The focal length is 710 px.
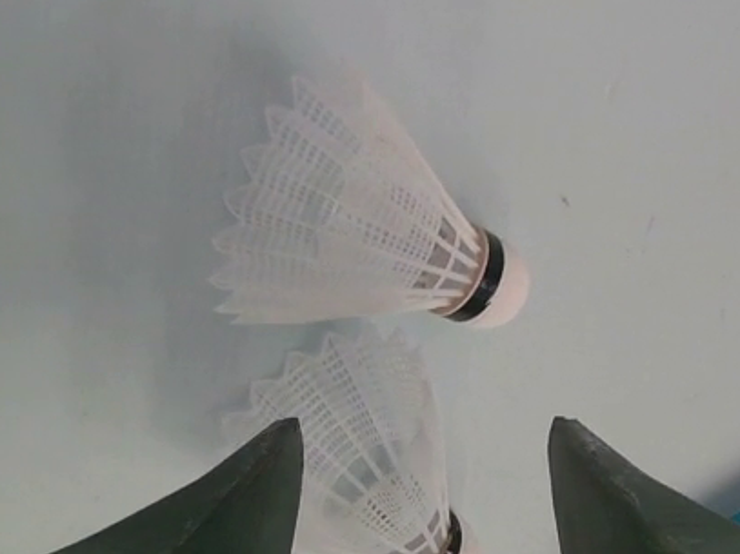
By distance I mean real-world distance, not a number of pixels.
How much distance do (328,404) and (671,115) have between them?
140 millimetres

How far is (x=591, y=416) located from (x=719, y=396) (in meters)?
0.051

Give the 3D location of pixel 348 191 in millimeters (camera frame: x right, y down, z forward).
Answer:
(-6, -23, 200)

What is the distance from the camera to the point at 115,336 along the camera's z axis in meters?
0.191

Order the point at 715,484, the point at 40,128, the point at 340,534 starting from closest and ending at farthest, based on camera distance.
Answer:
1. the point at 40,128
2. the point at 340,534
3. the point at 715,484

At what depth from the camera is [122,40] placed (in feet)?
0.606

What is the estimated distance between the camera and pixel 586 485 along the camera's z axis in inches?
4.23

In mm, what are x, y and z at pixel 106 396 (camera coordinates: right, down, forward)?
(-69, 32, 192)

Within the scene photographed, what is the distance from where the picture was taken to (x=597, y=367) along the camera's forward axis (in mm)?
224

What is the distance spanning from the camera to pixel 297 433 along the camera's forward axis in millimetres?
141

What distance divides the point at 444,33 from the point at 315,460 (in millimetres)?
127

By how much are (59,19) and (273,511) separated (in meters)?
0.132

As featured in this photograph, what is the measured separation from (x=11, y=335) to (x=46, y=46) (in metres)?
0.071

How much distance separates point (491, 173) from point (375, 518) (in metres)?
0.109

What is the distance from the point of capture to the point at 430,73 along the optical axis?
0.664 ft

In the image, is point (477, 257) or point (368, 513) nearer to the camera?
point (477, 257)

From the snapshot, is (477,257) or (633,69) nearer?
(477,257)

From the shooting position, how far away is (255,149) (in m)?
0.194

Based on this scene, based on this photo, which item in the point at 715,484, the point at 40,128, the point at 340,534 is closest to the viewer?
the point at 40,128

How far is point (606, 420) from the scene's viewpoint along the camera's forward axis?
0.227m

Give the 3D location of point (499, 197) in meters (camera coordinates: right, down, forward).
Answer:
(0.039, -0.024, 0.211)

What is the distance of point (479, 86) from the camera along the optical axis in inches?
8.11

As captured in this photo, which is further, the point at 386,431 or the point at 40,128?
the point at 386,431
